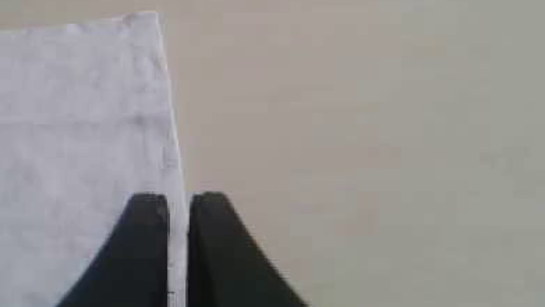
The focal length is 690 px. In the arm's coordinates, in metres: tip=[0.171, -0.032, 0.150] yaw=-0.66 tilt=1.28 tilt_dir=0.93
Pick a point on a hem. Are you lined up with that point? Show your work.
Hem: at (167, 108)
Where the gripper would land if lowered straight down: below the image
Gap right in the image ~ -0.014 m
Gap up in the image ~ 0.256 m
Image right, in the arm's axes = (cos(yaw), sin(yaw)) = (cos(-0.66), sin(-0.66)) = (0.790, -0.613)
Image up, in the arm's axes = (-sin(yaw), cos(yaw)) = (0.613, 0.790)
Move = gap right * image right + gap up * image up = -0.014 * (0.790, -0.613) + 0.256 * (0.613, 0.790) = (0.146, 0.211) m
Goal = tip + move = (0.171, -0.032) + (0.146, 0.211) = (0.317, 0.179) m
Distance to move = sqrt(0.146**2 + 0.211**2) = 0.257 m
Lined up (within 0.02 m)? 0.257 >= 0.02, so no
